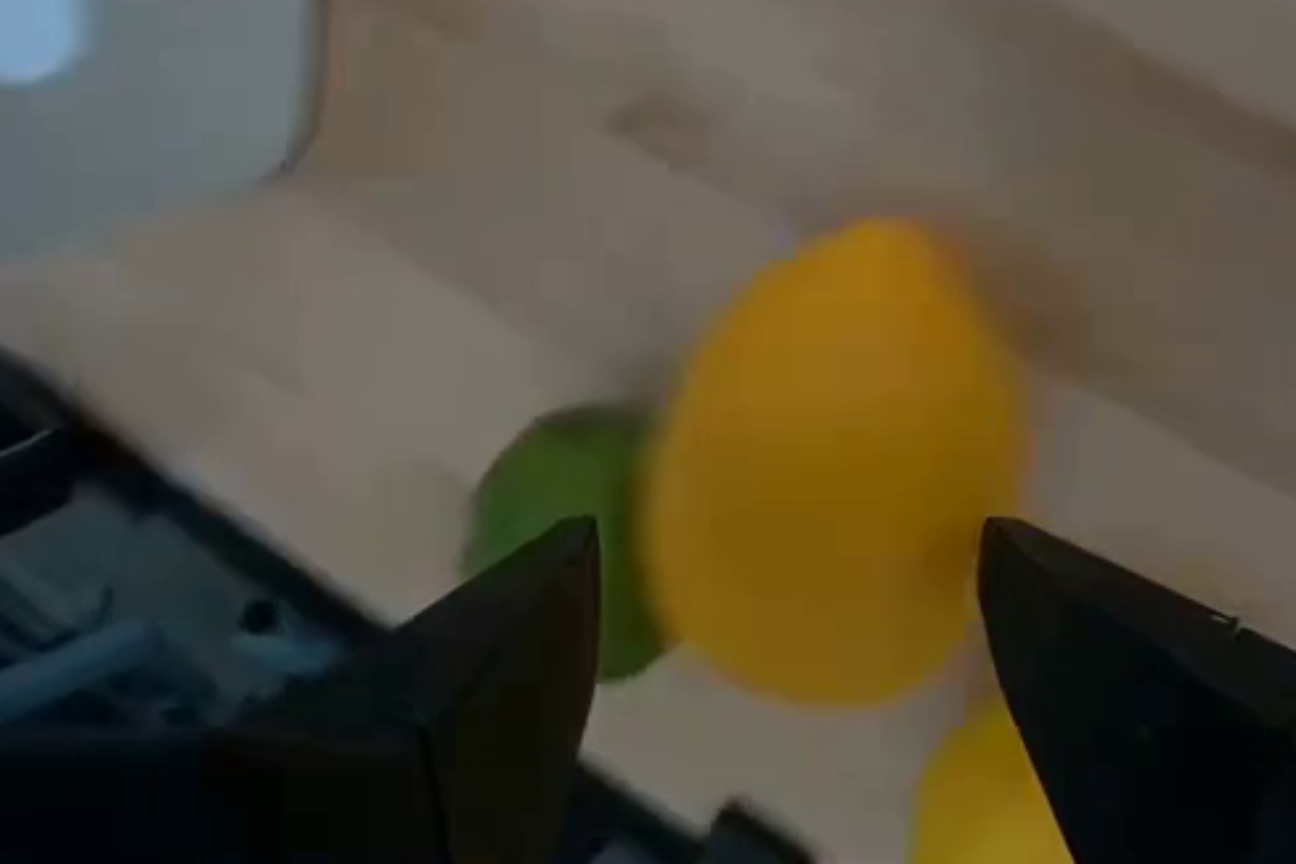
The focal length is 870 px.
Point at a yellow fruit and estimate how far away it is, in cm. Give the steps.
Position in the image: (836, 454)
Endpoints: (751, 683), (926, 231)
Apparent span = sqrt((926 - 751)^2 + (683 - 231)^2) = 485 px
True span ≈ 7.1 cm
Distance = focal length * true span / apparent span = 870 * 7.1 / 485 = 12.7 cm
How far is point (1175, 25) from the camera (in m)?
0.118
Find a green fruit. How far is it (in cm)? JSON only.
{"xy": [560, 475], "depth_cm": 15.7}
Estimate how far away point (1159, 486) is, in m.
0.142
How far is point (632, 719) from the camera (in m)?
0.210
